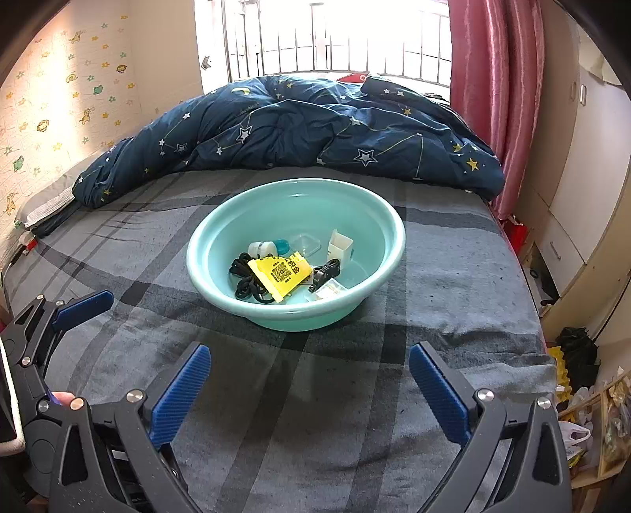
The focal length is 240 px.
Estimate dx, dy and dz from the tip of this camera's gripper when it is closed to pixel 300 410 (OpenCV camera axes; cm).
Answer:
(-1.2, 10.3, 9.1)

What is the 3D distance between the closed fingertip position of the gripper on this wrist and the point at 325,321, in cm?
13.8

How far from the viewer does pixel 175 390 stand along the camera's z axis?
0.246ft

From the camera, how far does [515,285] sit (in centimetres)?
28.9

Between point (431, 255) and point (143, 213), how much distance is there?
728 millimetres

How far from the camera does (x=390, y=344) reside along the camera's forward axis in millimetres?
263

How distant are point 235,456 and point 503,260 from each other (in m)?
0.488

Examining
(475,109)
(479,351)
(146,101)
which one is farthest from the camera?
(146,101)

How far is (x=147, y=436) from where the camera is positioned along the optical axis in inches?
1.88

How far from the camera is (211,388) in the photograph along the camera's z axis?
0.779ft

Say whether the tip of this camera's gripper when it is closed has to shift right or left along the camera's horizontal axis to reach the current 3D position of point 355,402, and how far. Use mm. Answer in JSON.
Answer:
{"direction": "right", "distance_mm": 45}

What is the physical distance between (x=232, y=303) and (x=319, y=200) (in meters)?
0.245

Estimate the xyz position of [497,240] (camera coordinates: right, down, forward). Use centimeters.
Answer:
(36.7, -6.5, 37.1)

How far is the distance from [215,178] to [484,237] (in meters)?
0.708

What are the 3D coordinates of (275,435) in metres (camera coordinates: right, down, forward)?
(-0.036, 0.160, 0.201)

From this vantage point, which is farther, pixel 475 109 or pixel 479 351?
pixel 475 109

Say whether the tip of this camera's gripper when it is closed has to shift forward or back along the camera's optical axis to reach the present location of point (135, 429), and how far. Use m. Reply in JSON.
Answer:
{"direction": "back", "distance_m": 0.081}

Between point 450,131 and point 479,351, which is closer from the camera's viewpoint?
point 479,351

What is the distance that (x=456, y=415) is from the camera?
0.062 metres

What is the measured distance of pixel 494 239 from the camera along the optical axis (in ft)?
1.224

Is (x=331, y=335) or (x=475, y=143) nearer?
(x=331, y=335)

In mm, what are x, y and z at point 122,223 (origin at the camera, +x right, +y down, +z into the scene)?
(-557, -147, 542)

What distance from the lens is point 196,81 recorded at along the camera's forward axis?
3.351 feet

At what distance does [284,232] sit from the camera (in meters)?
0.405

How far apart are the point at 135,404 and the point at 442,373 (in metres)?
0.116

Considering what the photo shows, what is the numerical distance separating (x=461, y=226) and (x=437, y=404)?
1.463 feet

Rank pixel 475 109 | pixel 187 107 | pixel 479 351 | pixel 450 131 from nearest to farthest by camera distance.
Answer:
pixel 479 351 < pixel 450 131 < pixel 187 107 < pixel 475 109
